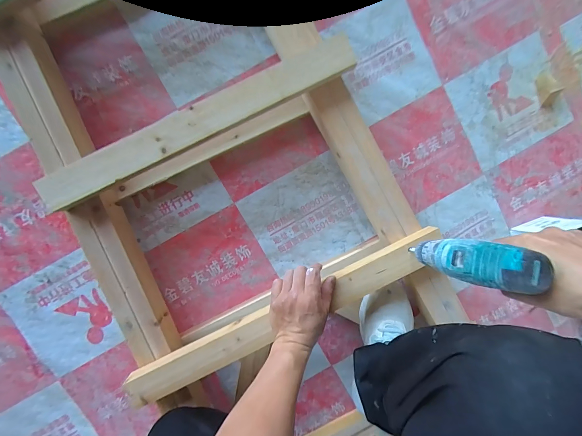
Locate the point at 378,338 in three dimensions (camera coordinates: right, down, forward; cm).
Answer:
(16.2, 22.3, 50.4)

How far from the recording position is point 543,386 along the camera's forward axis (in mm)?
159

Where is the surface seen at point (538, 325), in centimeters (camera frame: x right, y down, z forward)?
(59.1, 25.6, 65.0)

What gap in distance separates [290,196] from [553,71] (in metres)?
0.609

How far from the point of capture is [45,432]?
1.787 ft

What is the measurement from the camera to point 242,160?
549 millimetres

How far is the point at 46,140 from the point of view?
447 mm

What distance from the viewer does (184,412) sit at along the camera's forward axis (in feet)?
1.464

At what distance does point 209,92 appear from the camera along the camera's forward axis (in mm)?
528

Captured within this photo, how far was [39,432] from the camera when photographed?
543 mm

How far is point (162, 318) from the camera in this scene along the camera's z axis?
0.498 m

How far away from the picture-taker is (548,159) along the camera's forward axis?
59.6cm

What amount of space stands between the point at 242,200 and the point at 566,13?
76.5cm

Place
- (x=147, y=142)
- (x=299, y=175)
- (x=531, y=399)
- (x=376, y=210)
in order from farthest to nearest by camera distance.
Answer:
(x=299, y=175) > (x=376, y=210) > (x=147, y=142) > (x=531, y=399)

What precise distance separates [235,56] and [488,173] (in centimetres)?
57.9

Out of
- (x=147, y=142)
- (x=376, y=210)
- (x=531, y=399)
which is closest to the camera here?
(x=531, y=399)

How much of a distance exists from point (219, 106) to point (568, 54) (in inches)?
28.51

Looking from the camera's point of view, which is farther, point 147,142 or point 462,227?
point 462,227

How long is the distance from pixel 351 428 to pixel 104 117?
2.710 feet

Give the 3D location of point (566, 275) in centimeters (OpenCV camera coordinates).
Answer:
(26.1, 5.4, 25.8)

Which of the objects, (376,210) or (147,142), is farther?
(376,210)

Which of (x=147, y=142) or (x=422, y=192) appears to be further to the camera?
(x=422, y=192)

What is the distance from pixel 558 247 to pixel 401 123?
0.371m
